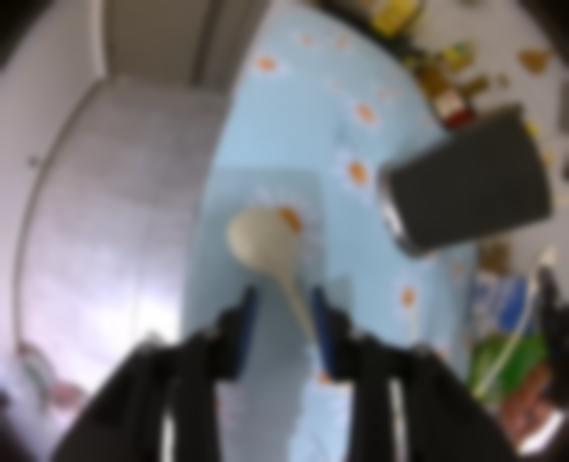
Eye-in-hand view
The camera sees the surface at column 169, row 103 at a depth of 1.00 metres.
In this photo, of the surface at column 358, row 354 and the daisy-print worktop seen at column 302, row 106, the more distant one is the daisy-print worktop seen at column 302, row 106.
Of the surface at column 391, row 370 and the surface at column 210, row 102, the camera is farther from the surface at column 210, row 102.
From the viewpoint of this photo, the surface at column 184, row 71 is 0.92 metres away.
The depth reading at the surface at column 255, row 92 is 0.17 metres.
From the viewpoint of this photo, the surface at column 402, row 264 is 0.20 metres away.
